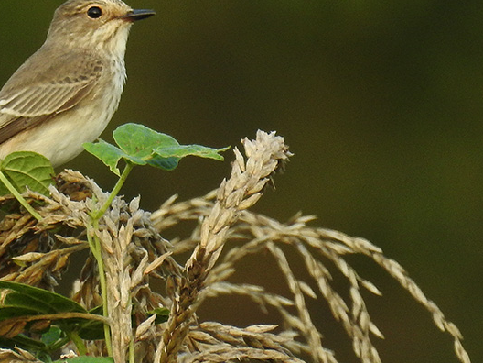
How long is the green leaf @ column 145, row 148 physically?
Somewhere around 49 millimetres.

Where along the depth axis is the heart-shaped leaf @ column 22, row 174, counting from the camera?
Roughly 601 millimetres.

